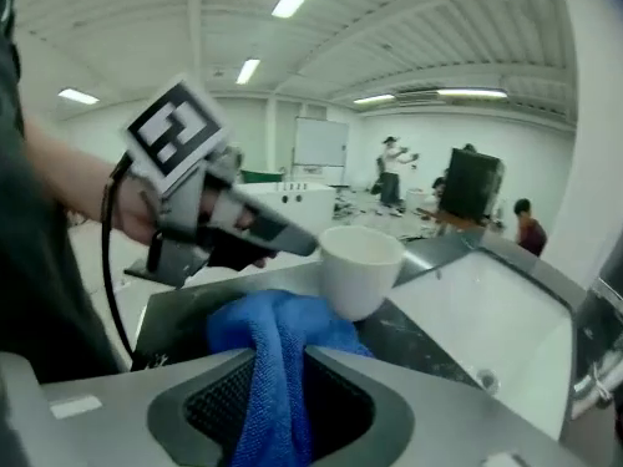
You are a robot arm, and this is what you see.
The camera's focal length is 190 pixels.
[request] From this photo, how wide is the mug? Tell me briefly.
[reply] Probably around 69 millimeters.
[request] Could you estimate how far the mug is from the camera? Tell me briefly.
[reply] Looks like 190 millimeters.
